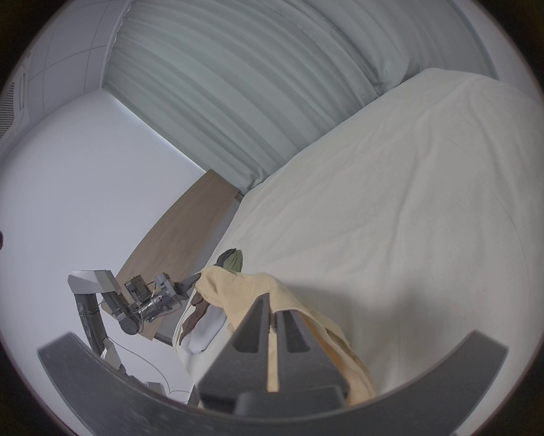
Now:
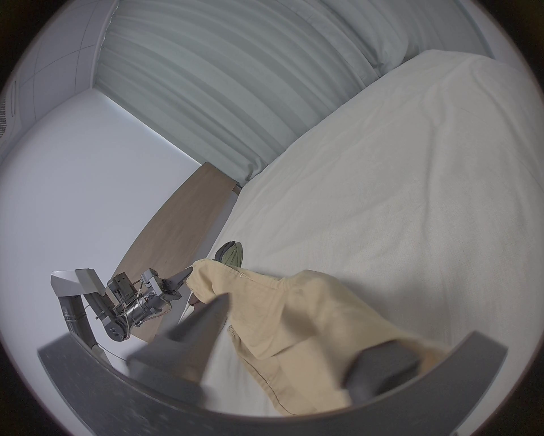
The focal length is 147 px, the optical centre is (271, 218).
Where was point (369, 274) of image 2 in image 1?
[341, 285]
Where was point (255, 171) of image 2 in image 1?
[257, 180]
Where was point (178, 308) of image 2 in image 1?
[178, 308]
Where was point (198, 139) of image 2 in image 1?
[204, 147]
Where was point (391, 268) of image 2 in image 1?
[358, 282]
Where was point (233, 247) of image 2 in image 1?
[234, 254]
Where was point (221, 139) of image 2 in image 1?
[226, 149]
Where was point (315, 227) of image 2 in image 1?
[305, 243]
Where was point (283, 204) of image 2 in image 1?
[280, 219]
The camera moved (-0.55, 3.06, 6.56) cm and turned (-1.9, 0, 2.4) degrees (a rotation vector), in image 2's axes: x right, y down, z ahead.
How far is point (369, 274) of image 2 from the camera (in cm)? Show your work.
Match in image 1: (341, 285)
Lens distortion: too large to triangulate
Estimated depth ≈ 17.8 cm
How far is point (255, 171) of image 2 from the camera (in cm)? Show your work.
Match in image 1: (257, 180)
Lens distortion: small
Without the rotation = (257, 180) rotated by (1.9, 0, -2.4) degrees = (255, 175)
Parallax in y = 175 - 171 = 4 px, too small to triangulate
Estimated depth ≈ 135.3 cm
